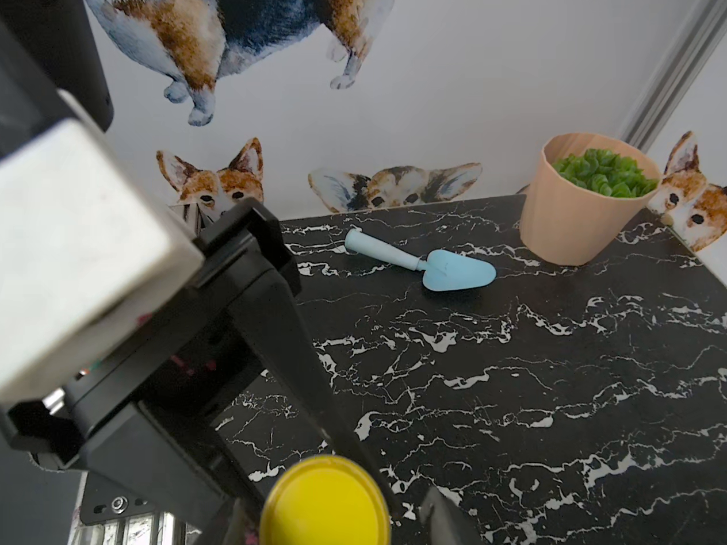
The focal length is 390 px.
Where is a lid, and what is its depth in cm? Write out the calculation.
Position in the image: (324, 534)
Opposite edges: (259, 535), (390, 535)
Apparent size = 390 - 259 = 131 px
Actual size ≈ 2.9 cm
Distance = focal length · actual size / apparent size = 390 · 2.9 / 131 = 8.6 cm
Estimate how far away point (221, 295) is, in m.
0.12
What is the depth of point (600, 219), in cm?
44.9
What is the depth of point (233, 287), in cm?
11.9
